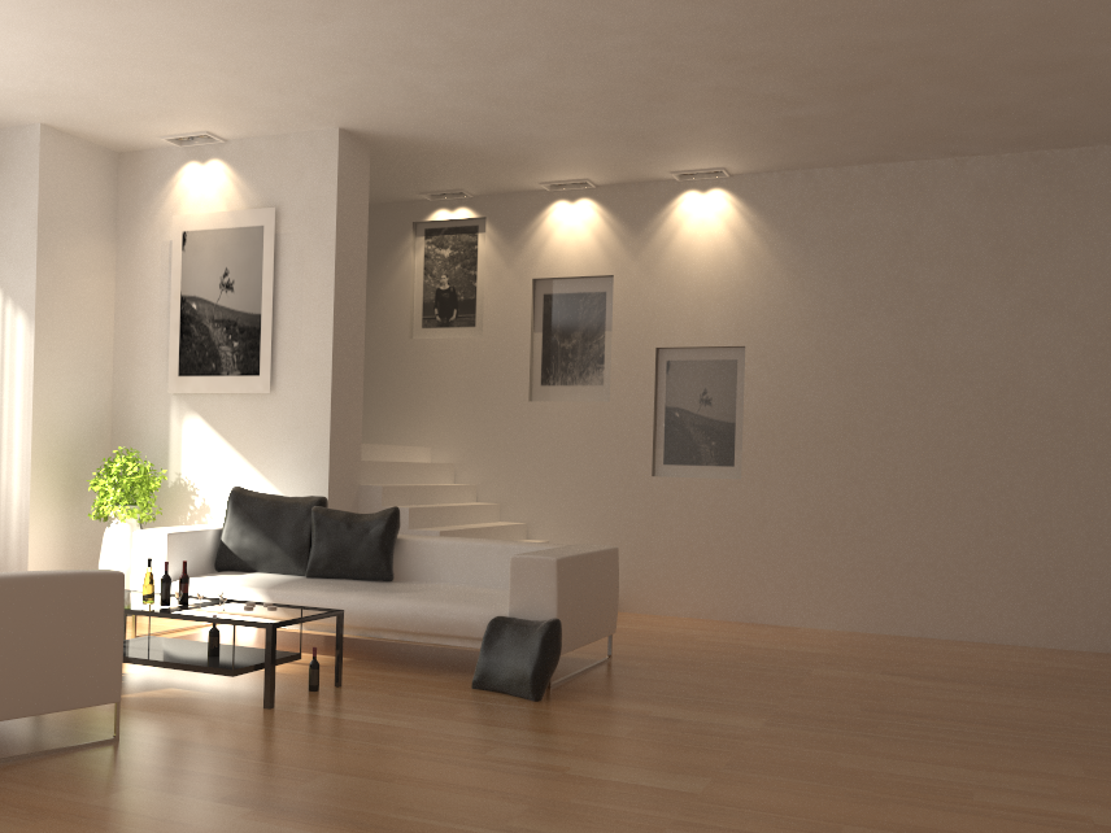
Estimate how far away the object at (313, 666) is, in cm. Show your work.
Edge pixels: (314, 646), (314, 691)
Real span ≈ 24.6 cm
Span in the image = 691 − 646 = 45 px
Focal length ≈ 1150 px
Distance = focal length × real span / span in the image = 1150 × 24.6 / 45 = 628.7 cm
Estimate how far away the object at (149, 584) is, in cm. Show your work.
Edge pixels: (148, 558), (148, 605)
Real span ≈ 26.2 cm
Span in the image = 605 − 558 = 47 px
Distance = focal length × real span / span in the image = 1150 × 26.2 / 47 = 641.1 cm
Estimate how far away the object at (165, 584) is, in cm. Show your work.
Edge pixels: (167, 562), (164, 607)
Real span ≈ 24.9 cm
Span in the image = √((167 − 164)² + (607 − 562)²) = 45 px
Distance = focal length × real span / span in the image = 1150 × 24.9 / 45 = 636.3 cm
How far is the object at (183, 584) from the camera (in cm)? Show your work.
Edge pixels: (185, 560), (183, 607)
Real span ≈ 26.6 cm
Span in the image = √((185 − 183)² + (607 − 560)²) = 47 px
Distance = focal length × real span / span in the image = 1150 × 26.6 / 47 = 650.9 cm
